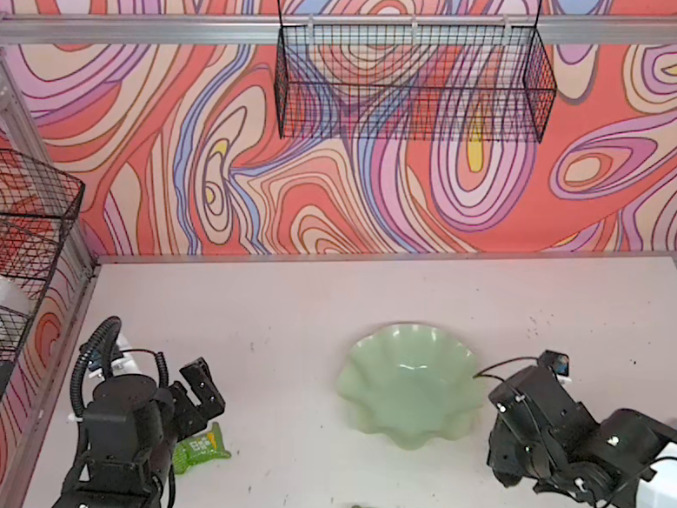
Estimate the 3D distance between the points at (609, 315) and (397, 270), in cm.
40.8
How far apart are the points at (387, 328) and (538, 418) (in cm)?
48.7
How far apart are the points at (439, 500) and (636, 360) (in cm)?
44.0
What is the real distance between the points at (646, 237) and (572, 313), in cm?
26.4
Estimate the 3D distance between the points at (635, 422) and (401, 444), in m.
0.393
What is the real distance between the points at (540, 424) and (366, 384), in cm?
44.1
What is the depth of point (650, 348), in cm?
111.5
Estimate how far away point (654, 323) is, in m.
1.148
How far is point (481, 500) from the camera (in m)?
0.929
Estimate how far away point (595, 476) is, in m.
0.554
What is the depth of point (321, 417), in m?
1.012
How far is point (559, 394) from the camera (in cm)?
61.9
